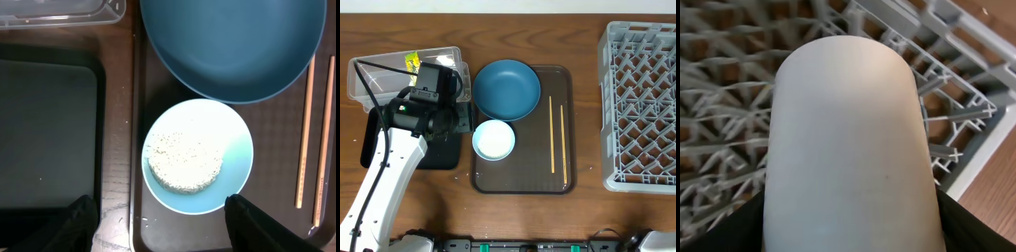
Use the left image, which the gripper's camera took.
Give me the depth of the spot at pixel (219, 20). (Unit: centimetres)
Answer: 26.8 centimetres
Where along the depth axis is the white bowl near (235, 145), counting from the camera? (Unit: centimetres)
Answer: 26.0 centimetres
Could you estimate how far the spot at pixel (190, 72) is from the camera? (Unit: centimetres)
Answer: 25.9 centimetres
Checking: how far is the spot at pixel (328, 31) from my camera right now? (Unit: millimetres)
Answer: 310 millimetres
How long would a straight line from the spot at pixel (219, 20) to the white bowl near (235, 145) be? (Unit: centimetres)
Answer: 14.7 centimetres
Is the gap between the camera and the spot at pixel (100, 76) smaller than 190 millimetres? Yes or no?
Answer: no
